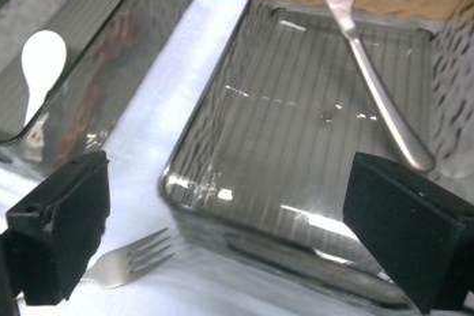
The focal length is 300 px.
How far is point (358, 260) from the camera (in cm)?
18.2
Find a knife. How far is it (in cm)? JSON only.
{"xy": [377, 91], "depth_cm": 21.2}
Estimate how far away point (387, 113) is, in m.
0.210
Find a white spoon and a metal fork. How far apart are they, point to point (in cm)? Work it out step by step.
White spoon: pixel (41, 61), depth ≈ 27.2 cm
Metal fork: pixel (130, 260), depth ≈ 19.4 cm
Difference across the image ≈ 18.4 cm
Depth difference = 27.2 - 19.4 = 7.8 cm
Distance = sqrt(difference across the image^2 + depth difference^2) = sqrt(18.4^2 + 7.8^2) = 20.0 cm
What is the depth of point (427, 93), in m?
0.238
